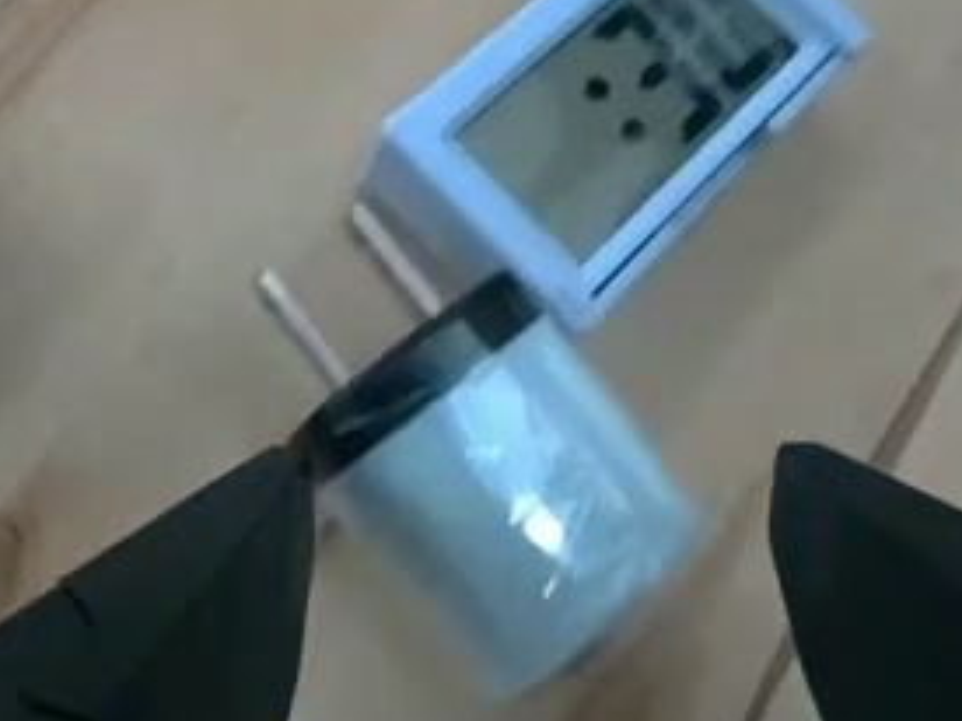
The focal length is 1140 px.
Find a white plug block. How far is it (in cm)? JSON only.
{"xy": [508, 488], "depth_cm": 10.9}
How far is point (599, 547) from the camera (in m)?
0.109
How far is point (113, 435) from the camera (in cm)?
13.2
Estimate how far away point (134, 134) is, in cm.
14.3
